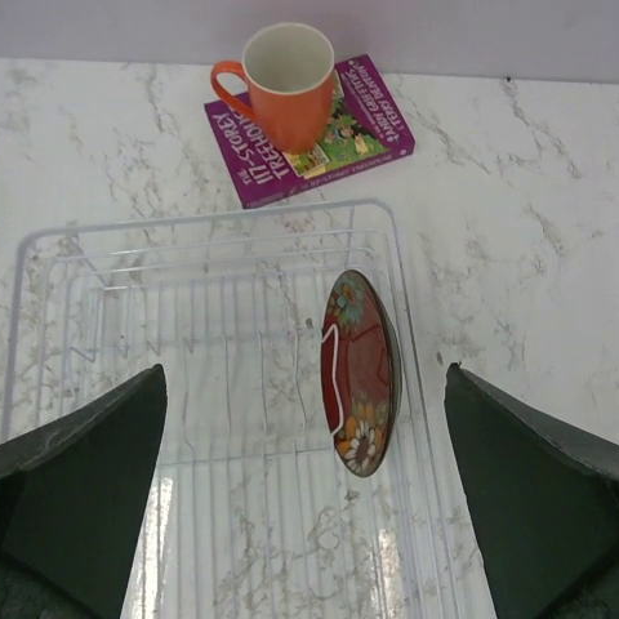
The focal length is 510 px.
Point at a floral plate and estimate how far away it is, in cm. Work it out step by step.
Pixel: (359, 374)
Edge pixels: (353, 269), (366, 476)
Size in pixels = √((366 − 353)² + (476 − 269)²) = 207 px
True size ≈ 15.5 cm
Distance from the camera = focal length × true size ÷ size in pixels = 510 × 15.5 ÷ 207 = 38.2 cm
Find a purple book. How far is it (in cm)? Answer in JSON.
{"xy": [359, 129], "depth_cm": 54.1}
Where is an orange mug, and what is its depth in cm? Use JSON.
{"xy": [286, 78], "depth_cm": 49.1}
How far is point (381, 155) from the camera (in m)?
0.536
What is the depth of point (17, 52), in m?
0.609
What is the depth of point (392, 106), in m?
0.550
